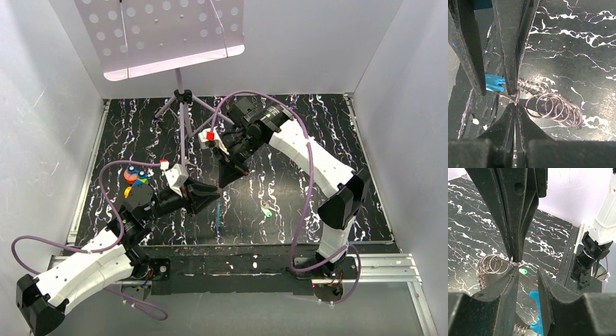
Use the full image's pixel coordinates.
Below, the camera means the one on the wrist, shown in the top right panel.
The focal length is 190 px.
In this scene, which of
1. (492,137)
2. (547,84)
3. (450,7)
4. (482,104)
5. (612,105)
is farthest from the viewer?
(482,104)

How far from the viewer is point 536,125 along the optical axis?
9.7 centimetres

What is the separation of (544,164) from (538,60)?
378 mm

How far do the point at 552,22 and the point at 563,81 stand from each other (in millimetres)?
130

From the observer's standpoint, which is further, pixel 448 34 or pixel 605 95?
pixel 605 95

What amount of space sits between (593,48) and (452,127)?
37.1 centimetres

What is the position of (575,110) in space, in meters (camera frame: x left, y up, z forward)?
(-0.087, -0.052, 0.378)

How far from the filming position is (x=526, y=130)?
9.0 centimetres

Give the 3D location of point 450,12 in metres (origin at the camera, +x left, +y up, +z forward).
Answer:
(0.048, 0.042, 0.107)

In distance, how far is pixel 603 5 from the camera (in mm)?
377

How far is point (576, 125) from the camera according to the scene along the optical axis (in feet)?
1.231

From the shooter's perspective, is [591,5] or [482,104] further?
[482,104]

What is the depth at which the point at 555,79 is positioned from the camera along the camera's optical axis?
0.392 m

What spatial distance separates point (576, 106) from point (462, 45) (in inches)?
11.75

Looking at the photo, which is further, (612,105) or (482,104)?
(482,104)

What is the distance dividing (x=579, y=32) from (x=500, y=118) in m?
0.325

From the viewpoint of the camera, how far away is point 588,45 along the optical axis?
380mm

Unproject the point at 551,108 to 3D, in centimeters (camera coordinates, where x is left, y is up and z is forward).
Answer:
(-3.9, -5.0, 38.0)

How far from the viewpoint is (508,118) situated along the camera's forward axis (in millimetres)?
108

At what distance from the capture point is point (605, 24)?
374mm

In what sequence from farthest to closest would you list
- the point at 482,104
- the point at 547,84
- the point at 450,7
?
1. the point at 482,104
2. the point at 547,84
3. the point at 450,7

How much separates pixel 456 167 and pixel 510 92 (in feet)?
0.378

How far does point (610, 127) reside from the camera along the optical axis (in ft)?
1.186
